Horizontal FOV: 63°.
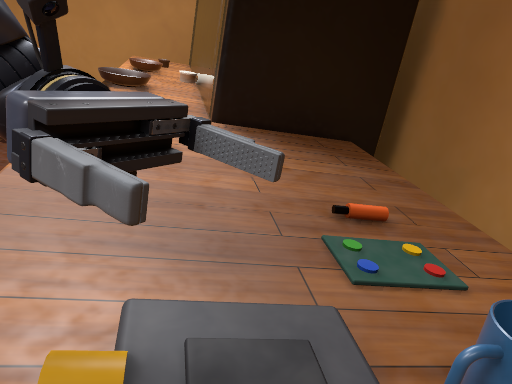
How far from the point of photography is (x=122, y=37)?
4044 millimetres

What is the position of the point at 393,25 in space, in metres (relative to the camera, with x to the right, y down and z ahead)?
(0.437, -0.529, 1.325)

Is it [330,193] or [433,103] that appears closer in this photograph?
[330,193]

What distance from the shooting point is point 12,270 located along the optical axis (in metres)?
0.450

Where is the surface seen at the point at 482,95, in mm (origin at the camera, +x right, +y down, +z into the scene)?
(629, -268, 1157)

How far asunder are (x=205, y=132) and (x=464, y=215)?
107.7cm

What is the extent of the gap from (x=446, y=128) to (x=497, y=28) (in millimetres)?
301

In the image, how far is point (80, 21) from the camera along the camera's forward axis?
12.886ft

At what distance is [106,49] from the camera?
4.058 meters

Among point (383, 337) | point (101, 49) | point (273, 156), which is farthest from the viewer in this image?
point (101, 49)

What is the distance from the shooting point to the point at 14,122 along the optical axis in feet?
0.811

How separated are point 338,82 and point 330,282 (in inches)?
37.84

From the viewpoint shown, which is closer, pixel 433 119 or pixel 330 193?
pixel 330 193

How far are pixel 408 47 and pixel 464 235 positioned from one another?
3.219 feet

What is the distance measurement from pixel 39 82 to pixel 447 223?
30.84 inches

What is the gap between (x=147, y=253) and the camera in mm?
531

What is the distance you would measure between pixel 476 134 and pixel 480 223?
0.250 metres

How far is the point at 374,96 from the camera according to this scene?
1.403m

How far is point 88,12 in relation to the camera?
12.834 ft

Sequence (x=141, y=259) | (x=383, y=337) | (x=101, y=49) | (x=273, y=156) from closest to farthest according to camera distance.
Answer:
(x=273, y=156), (x=383, y=337), (x=141, y=259), (x=101, y=49)

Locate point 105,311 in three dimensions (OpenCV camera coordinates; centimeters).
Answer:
(-15.0, 11.9, 41.6)

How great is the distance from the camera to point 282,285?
0.518 meters

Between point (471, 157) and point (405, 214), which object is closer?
point (405, 214)
